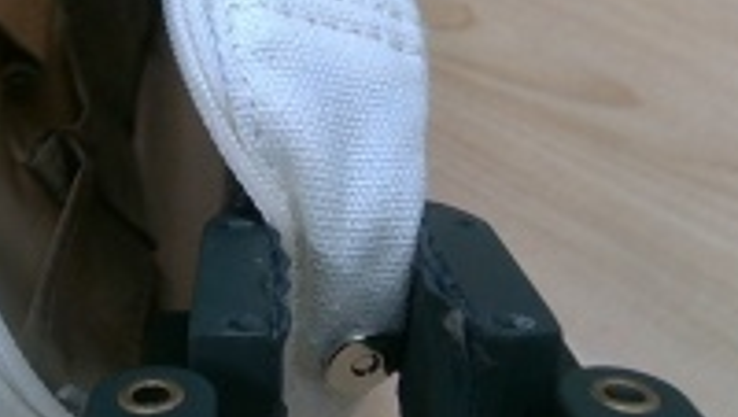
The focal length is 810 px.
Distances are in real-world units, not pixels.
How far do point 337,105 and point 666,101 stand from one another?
0.511 ft

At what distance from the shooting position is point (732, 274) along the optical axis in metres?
0.194

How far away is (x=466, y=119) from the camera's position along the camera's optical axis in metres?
0.219

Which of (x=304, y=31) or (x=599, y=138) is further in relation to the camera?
(x=599, y=138)

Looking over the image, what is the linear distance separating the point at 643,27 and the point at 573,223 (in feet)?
0.218

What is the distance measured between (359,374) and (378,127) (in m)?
0.029

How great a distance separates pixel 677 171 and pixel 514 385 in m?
0.148

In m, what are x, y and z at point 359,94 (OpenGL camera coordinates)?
(-0.001, 0.012, -0.088)

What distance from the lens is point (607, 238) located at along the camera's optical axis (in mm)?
200

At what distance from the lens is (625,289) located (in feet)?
0.633

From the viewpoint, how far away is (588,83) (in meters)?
0.223

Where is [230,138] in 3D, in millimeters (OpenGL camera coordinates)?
(-15, 7, -84)

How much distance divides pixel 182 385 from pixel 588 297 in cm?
14.0

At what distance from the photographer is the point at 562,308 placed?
19.1 centimetres

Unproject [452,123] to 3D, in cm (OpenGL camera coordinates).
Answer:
(2.1, 2.3, -21.8)

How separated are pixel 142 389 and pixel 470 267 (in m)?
0.037

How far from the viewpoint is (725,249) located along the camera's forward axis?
7.76 inches

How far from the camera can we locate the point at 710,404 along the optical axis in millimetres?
179

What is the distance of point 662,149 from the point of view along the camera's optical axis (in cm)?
21.2
